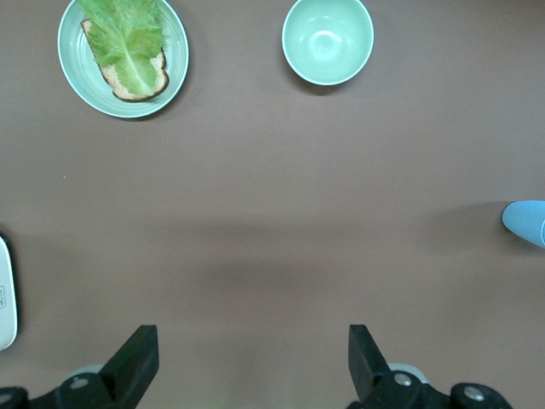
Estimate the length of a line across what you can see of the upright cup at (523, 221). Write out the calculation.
Real size ≈ 6.9 cm
Edge pixels: (523, 200), (523, 239)
Apparent size = 239 − 200 = 39 px
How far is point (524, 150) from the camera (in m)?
0.569
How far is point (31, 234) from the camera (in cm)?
57.8
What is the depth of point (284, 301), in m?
0.609
